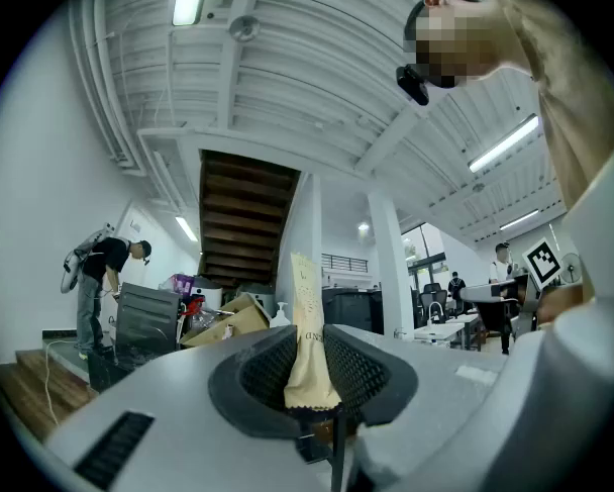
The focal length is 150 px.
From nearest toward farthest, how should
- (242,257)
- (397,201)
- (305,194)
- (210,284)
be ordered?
(210,284) → (305,194) → (397,201) → (242,257)

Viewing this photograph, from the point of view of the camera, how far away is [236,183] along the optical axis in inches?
75.58

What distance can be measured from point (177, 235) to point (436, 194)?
586.4cm

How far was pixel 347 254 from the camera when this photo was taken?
234.64 inches

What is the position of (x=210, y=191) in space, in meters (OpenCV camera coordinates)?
(-1.390, -0.787, 1.942)

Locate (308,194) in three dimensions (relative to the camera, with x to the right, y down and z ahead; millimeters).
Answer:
(17, -657, 1888)

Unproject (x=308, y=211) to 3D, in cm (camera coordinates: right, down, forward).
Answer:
(1.7, -40.5, 177.2)

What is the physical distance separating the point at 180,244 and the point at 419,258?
8358 millimetres

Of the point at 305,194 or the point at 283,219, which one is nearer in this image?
the point at 305,194

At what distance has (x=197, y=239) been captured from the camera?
3347 mm

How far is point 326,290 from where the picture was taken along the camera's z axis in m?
1.525

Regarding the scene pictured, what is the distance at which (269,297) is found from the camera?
193.8 centimetres

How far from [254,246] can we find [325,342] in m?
2.694

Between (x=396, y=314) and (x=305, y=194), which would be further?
(x=305, y=194)

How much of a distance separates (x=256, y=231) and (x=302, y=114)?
1800 mm

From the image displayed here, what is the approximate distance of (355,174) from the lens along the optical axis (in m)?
1.812

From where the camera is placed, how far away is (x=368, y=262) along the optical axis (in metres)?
6.098

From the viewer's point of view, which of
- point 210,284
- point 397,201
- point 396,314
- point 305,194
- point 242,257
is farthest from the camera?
point 242,257

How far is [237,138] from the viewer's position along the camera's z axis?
1.346m

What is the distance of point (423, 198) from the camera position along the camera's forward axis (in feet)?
7.817

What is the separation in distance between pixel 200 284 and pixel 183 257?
3.013m

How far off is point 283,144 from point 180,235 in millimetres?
3683

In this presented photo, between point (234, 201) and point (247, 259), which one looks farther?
point (247, 259)
